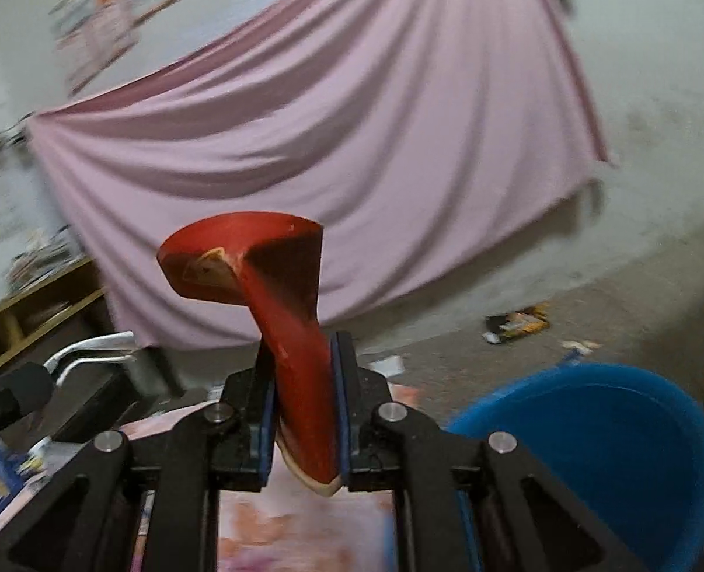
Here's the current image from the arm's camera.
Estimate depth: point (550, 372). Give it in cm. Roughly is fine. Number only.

31

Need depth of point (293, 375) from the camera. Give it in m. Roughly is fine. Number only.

0.10

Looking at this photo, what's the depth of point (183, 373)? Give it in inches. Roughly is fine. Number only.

55

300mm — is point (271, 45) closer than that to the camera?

No.

